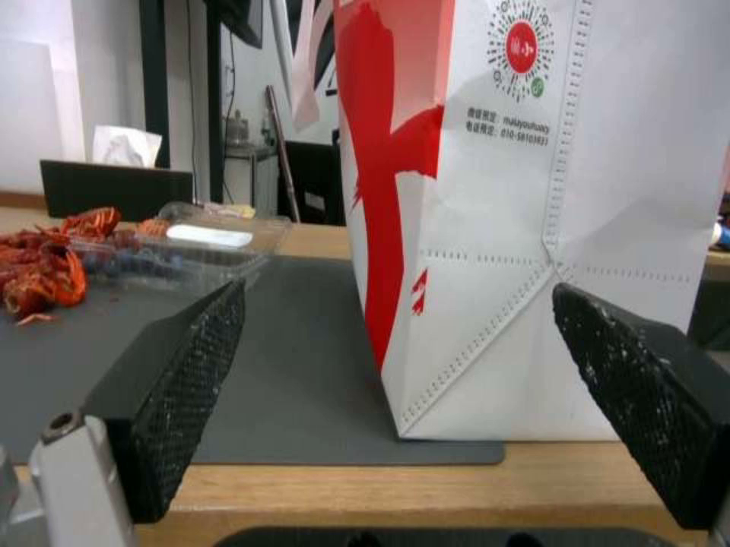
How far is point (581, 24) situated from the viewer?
0.20m

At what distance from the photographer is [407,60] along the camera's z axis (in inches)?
8.70

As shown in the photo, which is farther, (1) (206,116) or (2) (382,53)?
(1) (206,116)

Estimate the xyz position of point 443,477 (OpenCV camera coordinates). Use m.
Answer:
(0.047, 0.091, 0.216)

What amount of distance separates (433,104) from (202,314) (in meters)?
0.15

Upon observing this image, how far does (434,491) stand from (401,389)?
4.9 centimetres

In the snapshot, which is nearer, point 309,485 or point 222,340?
point 222,340

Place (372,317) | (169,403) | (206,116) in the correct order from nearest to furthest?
(169,403) < (372,317) < (206,116)

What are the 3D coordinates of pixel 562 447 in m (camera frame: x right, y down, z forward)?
(0.134, 0.088, 0.244)

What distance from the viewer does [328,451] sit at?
0.752ft

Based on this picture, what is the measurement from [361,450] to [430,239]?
10.9 centimetres

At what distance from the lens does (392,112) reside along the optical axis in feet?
0.78

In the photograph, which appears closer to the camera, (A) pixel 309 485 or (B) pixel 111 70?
(A) pixel 309 485

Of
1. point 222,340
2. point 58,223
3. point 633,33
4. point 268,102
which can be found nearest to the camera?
point 222,340

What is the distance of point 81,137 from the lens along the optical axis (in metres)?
0.75

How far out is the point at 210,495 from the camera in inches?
7.77

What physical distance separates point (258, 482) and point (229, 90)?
2.52 metres

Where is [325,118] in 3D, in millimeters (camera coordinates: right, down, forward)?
(-268, -814, 2552)

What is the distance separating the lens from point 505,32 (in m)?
0.20

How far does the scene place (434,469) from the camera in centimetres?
22.1

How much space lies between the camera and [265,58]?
243.1cm

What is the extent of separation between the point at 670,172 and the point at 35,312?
52.0 centimetres

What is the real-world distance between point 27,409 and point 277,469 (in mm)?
176
